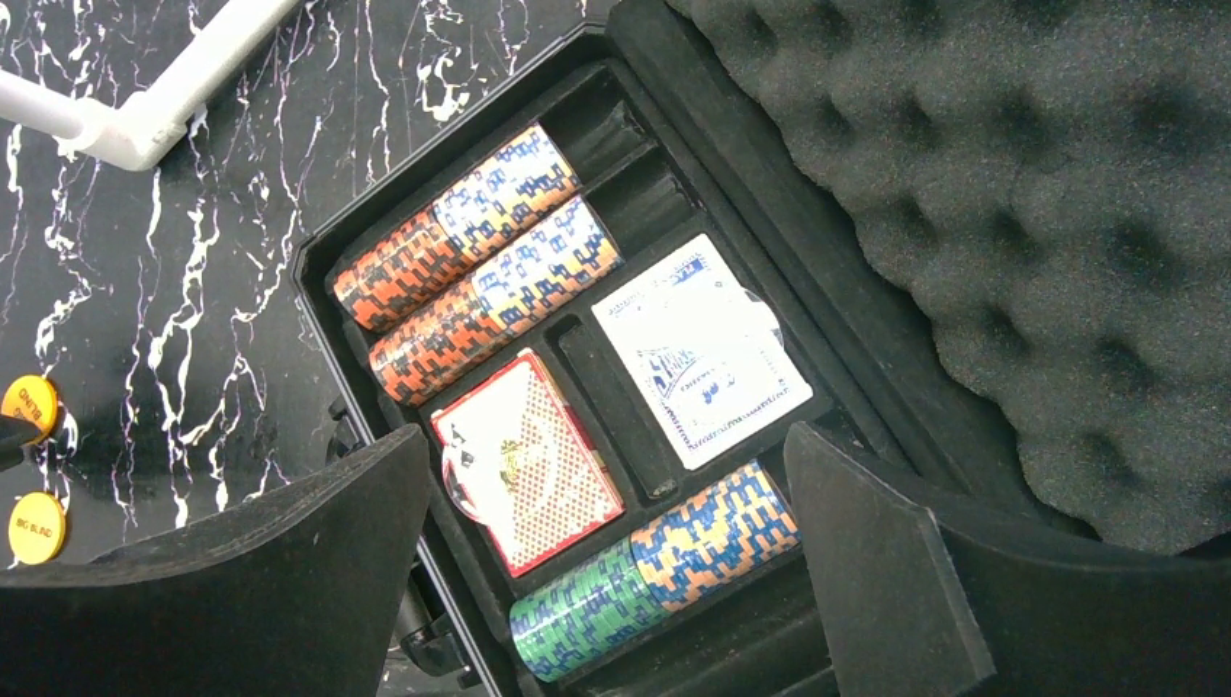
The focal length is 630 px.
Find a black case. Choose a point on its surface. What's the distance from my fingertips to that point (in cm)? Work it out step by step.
Where the fingertips would meet: pixel (608, 435), depth ~ 14.9 cm
Black case: pixel (668, 141), depth ~ 29.0 cm
Ahead = object depth - fingertip depth = 29.0 - 14.9 = 14.1 cm
Right of the fingertips ~ 2.6 cm
Down from the fingertips ~ -11.8 cm
Distance = sqrt(ahead**2 + right**2 + down**2) = sqrt(14.1**2 + 2.6**2 + (-11.8)**2) = 18.6 cm
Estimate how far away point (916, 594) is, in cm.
8.5
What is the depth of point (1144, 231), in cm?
17.4
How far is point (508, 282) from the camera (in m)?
0.30
